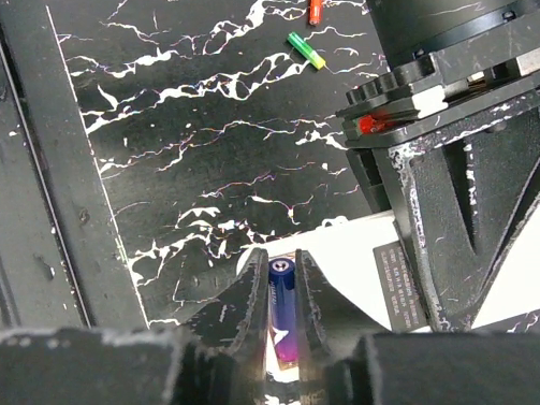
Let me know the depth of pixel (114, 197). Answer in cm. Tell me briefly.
Approximately 34.7 cm.
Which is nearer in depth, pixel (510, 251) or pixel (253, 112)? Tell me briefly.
Closer: pixel (510, 251)
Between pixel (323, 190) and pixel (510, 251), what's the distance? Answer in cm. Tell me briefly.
About 25.1 cm, straight-line.
